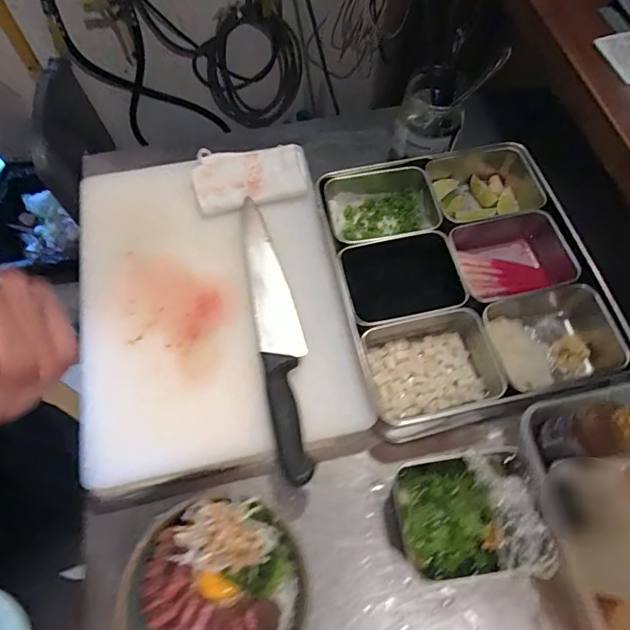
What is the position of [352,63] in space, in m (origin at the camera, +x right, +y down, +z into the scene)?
(0.100, -0.683, 1.236)

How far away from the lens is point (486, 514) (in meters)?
0.46

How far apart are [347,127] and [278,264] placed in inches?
12.23

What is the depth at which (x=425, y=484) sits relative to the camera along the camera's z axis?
47.7 centimetres

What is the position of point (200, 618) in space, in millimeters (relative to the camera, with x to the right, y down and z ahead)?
(-100, 264, 406)

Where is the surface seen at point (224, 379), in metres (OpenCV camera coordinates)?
(-0.097, 0.069, 0.495)

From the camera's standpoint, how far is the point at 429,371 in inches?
21.21

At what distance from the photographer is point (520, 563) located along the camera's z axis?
430 mm

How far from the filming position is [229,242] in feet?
1.89

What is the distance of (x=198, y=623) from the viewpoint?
40.5cm

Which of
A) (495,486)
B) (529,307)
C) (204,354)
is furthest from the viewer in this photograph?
(529,307)

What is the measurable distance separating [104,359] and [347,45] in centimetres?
105.9

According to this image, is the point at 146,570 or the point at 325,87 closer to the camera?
the point at 146,570

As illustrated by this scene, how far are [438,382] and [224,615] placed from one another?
12.38 inches

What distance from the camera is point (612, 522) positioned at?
36.9 centimetres

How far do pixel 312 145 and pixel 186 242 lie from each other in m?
0.30

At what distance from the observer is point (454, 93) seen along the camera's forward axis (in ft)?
2.13

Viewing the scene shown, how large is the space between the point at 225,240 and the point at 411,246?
23.3 centimetres

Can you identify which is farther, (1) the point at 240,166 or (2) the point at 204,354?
(1) the point at 240,166

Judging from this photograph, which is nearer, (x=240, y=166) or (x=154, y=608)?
(x=154, y=608)

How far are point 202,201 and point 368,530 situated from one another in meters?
0.44

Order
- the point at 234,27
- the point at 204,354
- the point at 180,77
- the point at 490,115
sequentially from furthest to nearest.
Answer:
the point at 180,77
the point at 234,27
the point at 490,115
the point at 204,354

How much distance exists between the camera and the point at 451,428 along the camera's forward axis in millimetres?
528
